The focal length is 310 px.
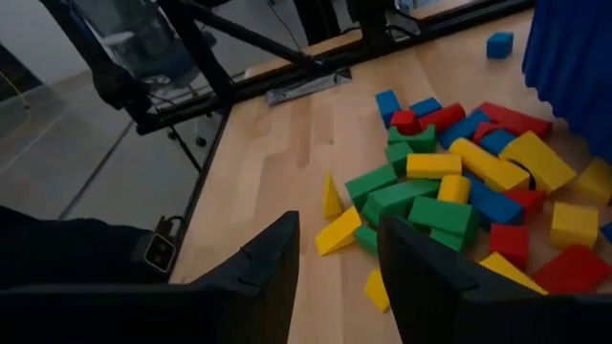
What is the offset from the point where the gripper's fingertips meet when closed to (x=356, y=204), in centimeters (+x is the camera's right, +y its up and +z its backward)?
(4.9, -2.1, -27.8)

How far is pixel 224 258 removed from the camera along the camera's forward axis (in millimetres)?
420

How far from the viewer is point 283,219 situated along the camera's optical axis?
10.0cm

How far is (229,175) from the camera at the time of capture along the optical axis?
54.8 cm

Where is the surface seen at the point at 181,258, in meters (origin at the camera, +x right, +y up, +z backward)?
(-0.184, -0.124, -0.448)

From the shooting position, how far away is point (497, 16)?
595 mm

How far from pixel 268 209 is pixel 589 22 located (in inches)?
15.64

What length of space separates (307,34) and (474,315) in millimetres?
1077

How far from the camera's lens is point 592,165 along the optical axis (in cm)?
31.8

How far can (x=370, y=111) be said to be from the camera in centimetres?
53.4

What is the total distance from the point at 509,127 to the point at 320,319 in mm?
315

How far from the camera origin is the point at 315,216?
41.6cm

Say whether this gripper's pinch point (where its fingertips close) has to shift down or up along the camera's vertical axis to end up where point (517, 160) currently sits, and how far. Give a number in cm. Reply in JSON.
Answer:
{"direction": "up", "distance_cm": 3.2}

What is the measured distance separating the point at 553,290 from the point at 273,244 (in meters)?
0.290

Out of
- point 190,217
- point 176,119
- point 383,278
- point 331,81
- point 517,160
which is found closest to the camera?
point 383,278

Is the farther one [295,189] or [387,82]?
[387,82]

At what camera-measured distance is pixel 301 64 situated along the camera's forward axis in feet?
2.185

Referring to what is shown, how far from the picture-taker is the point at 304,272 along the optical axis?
14.28 inches

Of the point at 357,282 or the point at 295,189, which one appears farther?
the point at 295,189

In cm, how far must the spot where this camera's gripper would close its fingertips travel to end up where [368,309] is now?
23.8

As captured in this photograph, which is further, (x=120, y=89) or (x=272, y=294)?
(x=120, y=89)

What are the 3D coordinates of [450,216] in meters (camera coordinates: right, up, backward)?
(0.142, -0.043, -0.308)

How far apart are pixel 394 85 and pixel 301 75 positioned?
0.709ft

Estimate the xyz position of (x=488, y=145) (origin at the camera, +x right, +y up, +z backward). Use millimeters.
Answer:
(213, 33, -366)

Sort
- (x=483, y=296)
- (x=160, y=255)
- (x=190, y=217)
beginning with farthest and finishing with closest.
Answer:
(x=190, y=217), (x=160, y=255), (x=483, y=296)

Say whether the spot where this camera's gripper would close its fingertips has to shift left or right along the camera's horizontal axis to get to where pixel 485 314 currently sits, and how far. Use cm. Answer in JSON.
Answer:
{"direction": "right", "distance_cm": 1.8}

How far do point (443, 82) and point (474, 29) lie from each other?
0.596 ft
